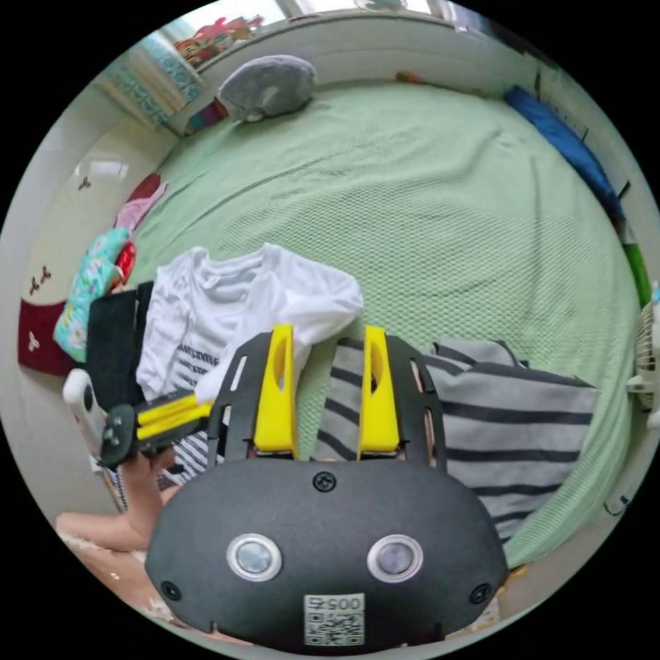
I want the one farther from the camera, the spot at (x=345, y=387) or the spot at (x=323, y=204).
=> The spot at (x=323, y=204) is further away.
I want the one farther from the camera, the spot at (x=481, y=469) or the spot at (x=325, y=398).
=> The spot at (x=325, y=398) is further away.
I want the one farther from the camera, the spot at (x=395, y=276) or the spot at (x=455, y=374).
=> The spot at (x=395, y=276) is further away.
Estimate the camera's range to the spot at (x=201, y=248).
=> The camera is 350 millimetres from the spot at (x=201, y=248).
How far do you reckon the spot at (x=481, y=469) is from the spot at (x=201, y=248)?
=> About 556 millimetres, straight-line.
